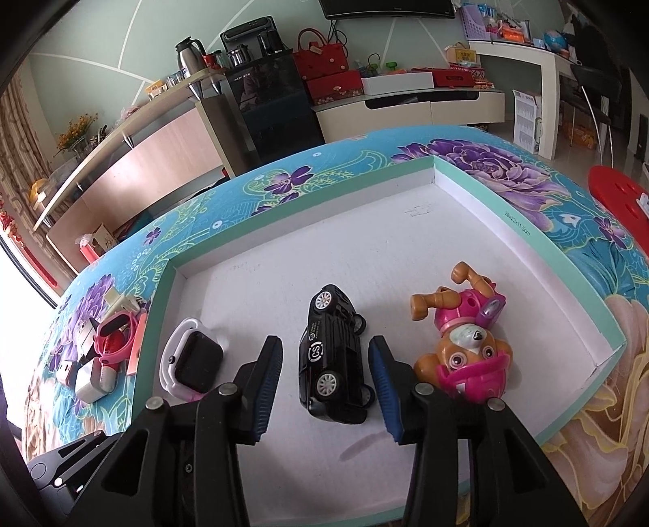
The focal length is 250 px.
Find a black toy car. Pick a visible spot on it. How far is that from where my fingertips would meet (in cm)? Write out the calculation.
Where the fingertips would meet: pixel (325, 347), depth ≈ 12.9 cm
Black toy car: pixel (334, 392), depth ≈ 9.3 cm
Ahead = object depth - fingertip depth = 9.3 - 12.9 = -3.6 cm
Right of the fingertips ≈ 0.4 cm
Down from the fingertips ≈ 0.9 cm
Straight-line distance = √(ahead² + right² + down²) = √((-3.6)² + 0.4² + 0.9²) = 3.7 cm
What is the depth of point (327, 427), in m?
0.112
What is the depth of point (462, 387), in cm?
7.8
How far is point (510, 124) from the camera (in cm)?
117.8
